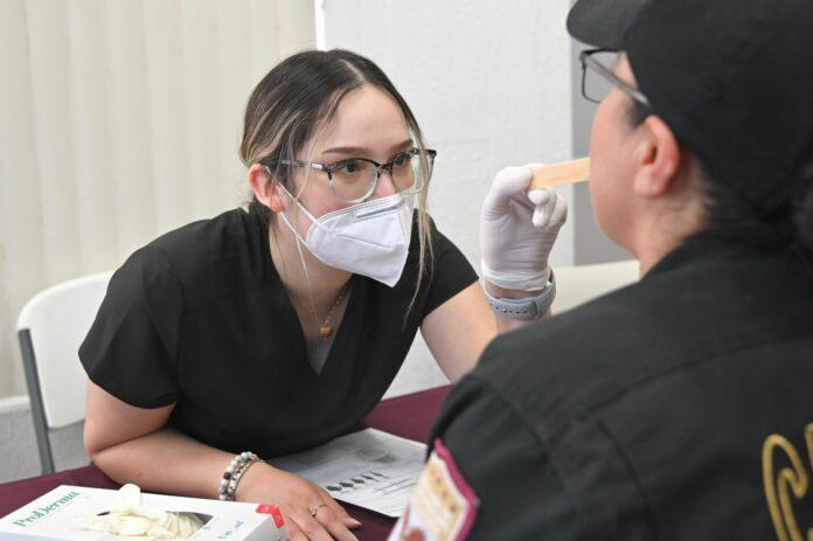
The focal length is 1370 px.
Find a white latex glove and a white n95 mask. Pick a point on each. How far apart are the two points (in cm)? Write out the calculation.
White latex glove: pixel (519, 230), depth: about 124.6 cm
White n95 mask: pixel (362, 237), depth: about 120.6 cm
Gap across the image: about 14.1 cm
Depth gap = 124.6 - 120.6 = 4.0 cm
Distance = sqrt(gap across the image^2 + depth gap^2) = sqrt(14.1^2 + 4.0^2) = 14.7 cm
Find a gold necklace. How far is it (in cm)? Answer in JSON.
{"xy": [326, 324], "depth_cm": 125.9}
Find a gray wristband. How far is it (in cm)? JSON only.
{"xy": [525, 304], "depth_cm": 125.9}
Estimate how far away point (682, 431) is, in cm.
73.8
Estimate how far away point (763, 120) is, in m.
0.77
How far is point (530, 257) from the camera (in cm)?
124.9
